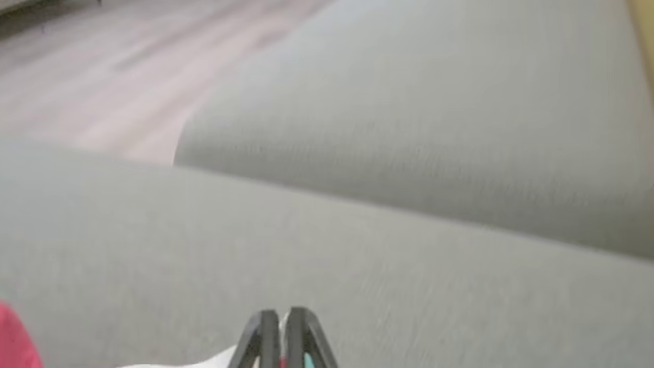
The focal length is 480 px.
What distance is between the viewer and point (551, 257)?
334 mm

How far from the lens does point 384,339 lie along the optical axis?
0.841 ft

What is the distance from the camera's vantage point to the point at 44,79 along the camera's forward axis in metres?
1.805

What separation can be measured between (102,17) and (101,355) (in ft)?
8.791

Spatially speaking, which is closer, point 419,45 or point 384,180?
point 384,180

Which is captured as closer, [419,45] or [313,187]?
[313,187]

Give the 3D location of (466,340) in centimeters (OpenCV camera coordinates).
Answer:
(7.6, 8.3, 25.7)

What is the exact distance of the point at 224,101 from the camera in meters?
0.641

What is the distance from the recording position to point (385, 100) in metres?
0.593

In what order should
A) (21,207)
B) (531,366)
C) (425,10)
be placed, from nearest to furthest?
(531,366), (21,207), (425,10)

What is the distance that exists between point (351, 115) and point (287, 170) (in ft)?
0.312

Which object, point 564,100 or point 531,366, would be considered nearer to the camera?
point 531,366

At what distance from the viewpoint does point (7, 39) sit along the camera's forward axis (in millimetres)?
2278

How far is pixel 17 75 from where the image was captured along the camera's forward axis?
1855 mm

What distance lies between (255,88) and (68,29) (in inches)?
83.65

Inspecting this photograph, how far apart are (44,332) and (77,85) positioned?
1688 mm

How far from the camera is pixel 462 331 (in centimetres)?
26.3

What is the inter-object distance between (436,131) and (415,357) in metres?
0.336

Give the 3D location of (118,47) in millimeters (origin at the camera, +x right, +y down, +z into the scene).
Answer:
(-870, -564, 2081)

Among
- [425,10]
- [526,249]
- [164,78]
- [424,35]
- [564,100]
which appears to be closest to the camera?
[526,249]

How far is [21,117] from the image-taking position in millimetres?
1517

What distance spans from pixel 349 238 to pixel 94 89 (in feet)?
5.289

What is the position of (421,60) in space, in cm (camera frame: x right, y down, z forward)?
(11.8, -15.3, 67.5)
